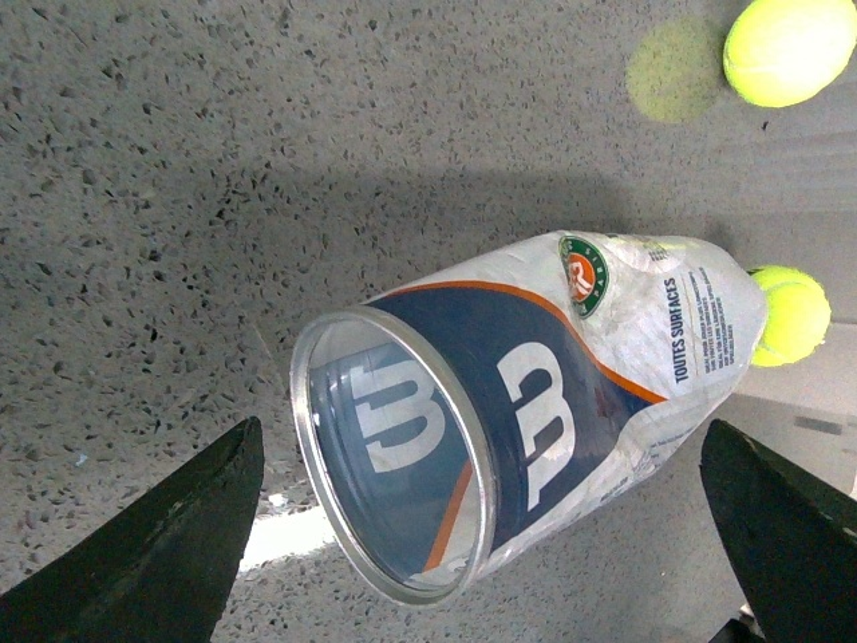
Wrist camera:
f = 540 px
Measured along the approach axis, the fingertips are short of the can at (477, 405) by 0.010 m.
